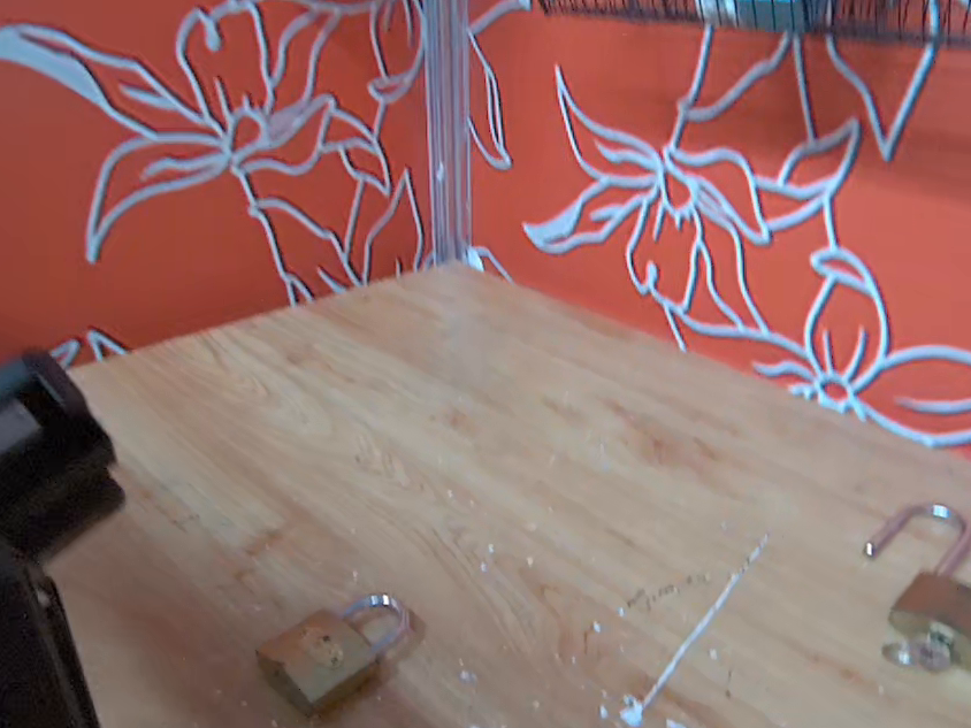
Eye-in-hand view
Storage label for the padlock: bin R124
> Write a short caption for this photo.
Two padlocks on a wooden surface
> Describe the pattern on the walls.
The red-orange walls have large flowers drawn in pale outlines.
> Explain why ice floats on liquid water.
Ice floats because water expands as it freezes, making ice less dense than liquid water.
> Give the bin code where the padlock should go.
Bin R124
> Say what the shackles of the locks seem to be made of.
They seem to be made of shiny, silvery metal.
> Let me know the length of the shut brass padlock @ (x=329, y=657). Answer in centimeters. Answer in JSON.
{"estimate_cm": 8.0}
